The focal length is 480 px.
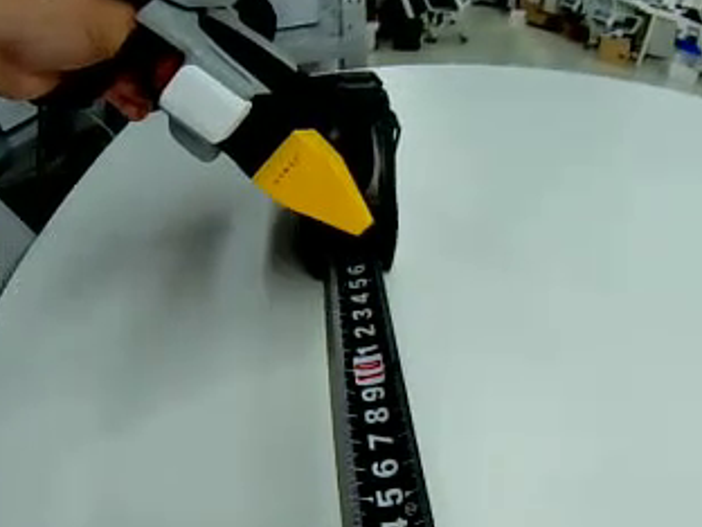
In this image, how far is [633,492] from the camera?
0.12 m

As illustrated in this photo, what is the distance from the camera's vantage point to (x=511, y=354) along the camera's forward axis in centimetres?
17.7

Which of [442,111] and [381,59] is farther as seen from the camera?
[381,59]

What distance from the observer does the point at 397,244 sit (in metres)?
0.22

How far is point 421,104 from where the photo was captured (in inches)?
16.40

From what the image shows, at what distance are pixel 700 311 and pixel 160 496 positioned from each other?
0.829 ft

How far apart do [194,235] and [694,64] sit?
5.12 meters

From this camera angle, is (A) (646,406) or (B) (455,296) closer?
(A) (646,406)

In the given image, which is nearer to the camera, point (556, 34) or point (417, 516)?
point (417, 516)

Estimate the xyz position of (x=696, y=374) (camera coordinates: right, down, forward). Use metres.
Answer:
(0.146, 0.039, 0.160)

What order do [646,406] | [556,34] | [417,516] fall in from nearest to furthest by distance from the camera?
[417,516], [646,406], [556,34]

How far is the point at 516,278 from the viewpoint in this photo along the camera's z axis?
21.3 cm

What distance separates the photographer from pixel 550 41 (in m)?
4.04

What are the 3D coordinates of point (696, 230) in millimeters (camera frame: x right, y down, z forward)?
(214, -36, 247)

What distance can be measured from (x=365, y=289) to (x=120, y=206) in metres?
0.23

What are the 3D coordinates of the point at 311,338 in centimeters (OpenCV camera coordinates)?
(-1.6, 3.1, 19.4)

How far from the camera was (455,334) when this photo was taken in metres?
0.19

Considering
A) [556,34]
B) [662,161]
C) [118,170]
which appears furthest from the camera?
[556,34]

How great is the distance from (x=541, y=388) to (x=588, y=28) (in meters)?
4.99

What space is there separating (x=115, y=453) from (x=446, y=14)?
455.5 cm

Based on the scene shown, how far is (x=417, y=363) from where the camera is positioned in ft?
0.58

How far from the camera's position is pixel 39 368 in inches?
8.04

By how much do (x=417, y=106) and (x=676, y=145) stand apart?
0.785ft
